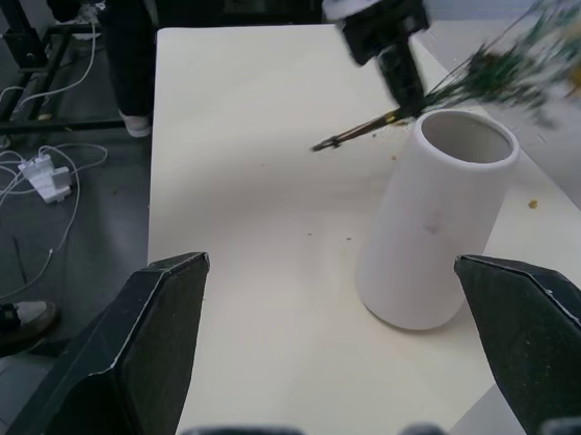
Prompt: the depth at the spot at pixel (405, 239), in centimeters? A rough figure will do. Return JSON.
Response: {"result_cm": 24}

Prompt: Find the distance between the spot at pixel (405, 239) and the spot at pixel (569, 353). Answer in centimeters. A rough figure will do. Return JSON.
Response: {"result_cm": 18}

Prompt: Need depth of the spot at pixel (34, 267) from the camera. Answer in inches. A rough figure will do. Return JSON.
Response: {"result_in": 43}

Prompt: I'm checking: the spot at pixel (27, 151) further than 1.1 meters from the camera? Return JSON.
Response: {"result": true}

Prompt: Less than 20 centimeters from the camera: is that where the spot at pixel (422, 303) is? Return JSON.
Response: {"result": false}

